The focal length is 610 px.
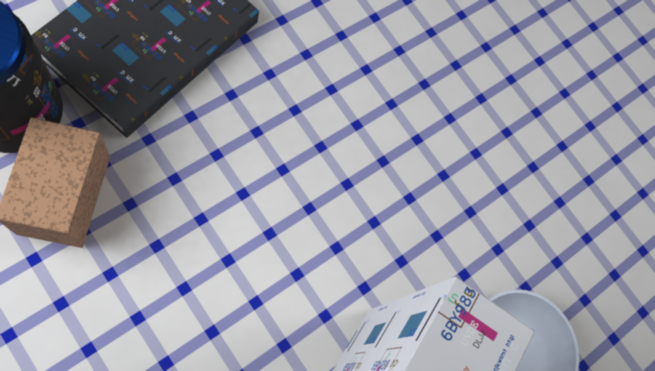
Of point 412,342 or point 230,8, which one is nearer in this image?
point 412,342

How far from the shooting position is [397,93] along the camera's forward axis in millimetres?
654

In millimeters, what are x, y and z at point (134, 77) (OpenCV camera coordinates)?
(-183, -102, 578)

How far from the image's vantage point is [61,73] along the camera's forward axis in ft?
1.90

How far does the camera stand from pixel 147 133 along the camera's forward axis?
1.931ft

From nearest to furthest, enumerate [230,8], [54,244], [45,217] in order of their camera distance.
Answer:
1. [45,217]
2. [54,244]
3. [230,8]

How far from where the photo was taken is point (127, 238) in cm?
55.6

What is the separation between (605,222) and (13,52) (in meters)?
0.58

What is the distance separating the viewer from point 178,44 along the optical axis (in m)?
0.60

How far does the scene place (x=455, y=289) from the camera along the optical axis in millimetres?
379

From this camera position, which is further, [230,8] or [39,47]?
[230,8]

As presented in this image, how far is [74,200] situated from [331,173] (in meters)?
0.24

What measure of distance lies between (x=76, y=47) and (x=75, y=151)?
0.411 feet

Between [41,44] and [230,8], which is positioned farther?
[230,8]

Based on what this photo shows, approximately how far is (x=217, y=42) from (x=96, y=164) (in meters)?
0.17

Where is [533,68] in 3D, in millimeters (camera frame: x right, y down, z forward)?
(234, -133, 698)

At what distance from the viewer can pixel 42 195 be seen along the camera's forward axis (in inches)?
19.40

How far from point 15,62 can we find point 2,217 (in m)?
0.12

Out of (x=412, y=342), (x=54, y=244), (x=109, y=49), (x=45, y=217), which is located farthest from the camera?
(x=109, y=49)

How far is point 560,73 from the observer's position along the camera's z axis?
0.70 metres

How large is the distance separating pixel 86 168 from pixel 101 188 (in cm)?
6.2

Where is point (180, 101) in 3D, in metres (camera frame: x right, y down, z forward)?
(-0.145, -0.083, 0.604)

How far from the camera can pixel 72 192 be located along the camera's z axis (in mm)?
498
